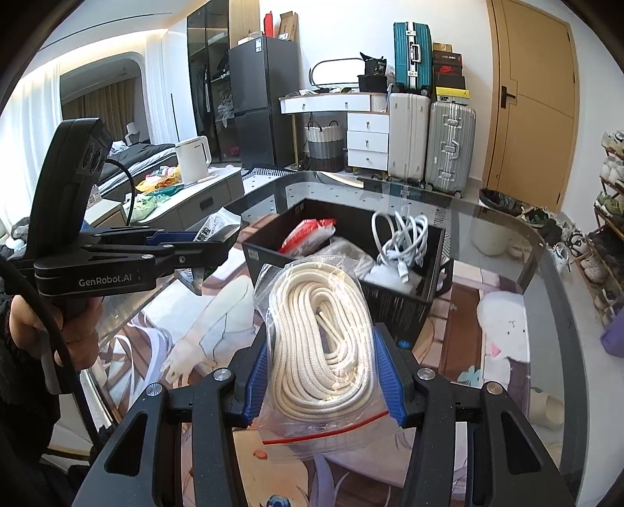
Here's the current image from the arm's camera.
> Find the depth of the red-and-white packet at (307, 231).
24.3 centimeters
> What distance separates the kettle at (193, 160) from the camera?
92.8 centimeters
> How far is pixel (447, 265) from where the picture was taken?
20.6 centimeters
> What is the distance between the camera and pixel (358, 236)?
28.5 centimeters
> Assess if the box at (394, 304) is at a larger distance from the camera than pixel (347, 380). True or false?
true
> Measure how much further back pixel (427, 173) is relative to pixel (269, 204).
109.6 centimeters
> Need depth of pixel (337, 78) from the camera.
170.4 centimeters
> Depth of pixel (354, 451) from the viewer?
13.7 centimeters
